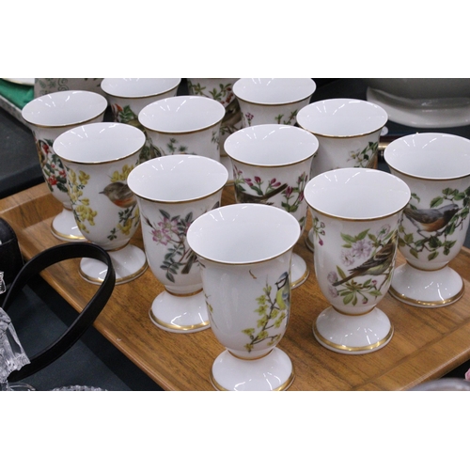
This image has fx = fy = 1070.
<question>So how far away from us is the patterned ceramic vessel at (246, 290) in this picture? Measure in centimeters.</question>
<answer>Approximately 74.3cm.</answer>
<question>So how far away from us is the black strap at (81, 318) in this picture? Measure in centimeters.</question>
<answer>Approximately 84.1cm.</answer>
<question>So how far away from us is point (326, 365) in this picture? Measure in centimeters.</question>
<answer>Approximately 82.5cm.</answer>
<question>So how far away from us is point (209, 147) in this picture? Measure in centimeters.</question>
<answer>Approximately 91.8cm.</answer>
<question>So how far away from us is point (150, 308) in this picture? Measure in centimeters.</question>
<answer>Approximately 89.1cm.</answer>
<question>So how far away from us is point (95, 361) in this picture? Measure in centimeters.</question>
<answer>Approximately 88.7cm.</answer>
